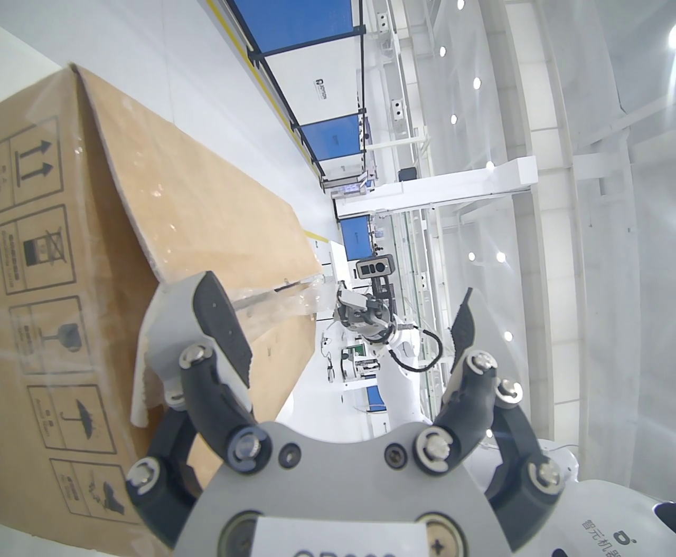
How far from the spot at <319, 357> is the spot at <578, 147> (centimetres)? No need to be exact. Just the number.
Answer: 537
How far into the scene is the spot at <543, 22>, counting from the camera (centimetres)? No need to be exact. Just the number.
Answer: 376
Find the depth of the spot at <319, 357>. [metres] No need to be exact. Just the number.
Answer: 3.50
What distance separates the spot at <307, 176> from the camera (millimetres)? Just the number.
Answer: 4155
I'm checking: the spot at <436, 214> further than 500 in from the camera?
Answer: no
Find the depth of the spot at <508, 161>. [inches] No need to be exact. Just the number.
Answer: 183
